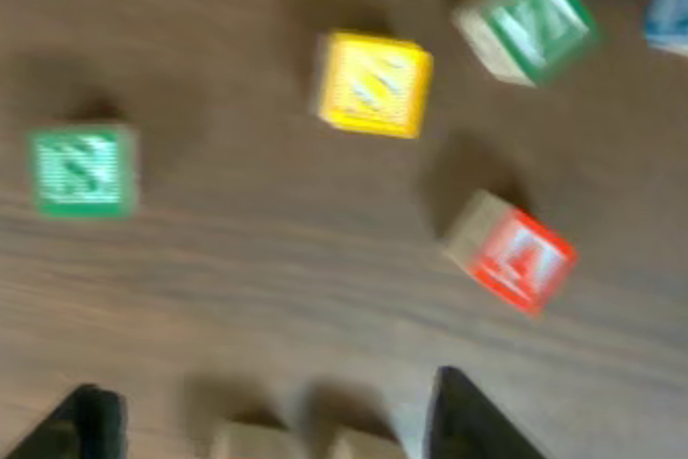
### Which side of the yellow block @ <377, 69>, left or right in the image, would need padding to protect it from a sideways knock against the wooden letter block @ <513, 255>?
right

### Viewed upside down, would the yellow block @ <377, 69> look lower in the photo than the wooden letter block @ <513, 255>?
yes

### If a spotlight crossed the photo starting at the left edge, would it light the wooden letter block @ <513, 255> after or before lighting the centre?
after

